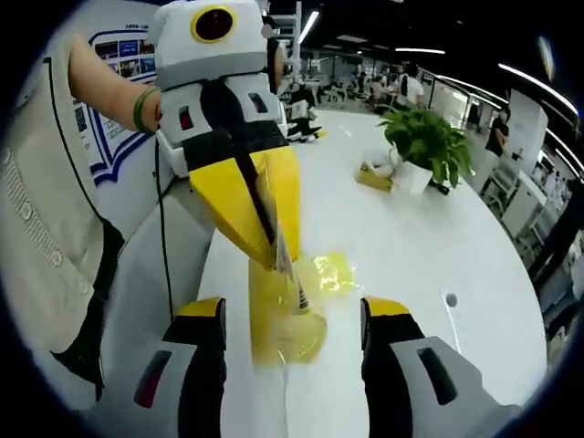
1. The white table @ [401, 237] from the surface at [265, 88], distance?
It comes to 518 millimeters.
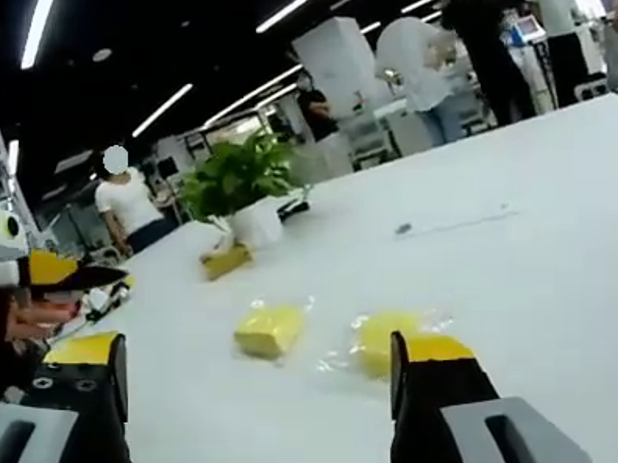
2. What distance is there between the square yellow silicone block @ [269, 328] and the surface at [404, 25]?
Around 2456 millimeters.
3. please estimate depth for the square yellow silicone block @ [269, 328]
Estimated at 451 millimeters.
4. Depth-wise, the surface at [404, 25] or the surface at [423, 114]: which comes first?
the surface at [404, 25]
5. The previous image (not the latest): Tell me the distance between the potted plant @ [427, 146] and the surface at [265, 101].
Around 584 millimeters.
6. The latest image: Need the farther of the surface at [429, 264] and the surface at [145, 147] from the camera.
The surface at [145, 147].
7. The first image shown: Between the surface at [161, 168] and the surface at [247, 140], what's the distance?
I get 2136 millimeters.
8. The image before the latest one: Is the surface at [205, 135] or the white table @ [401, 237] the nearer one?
That would be the surface at [205, 135].
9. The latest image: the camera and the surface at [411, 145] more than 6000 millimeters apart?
no
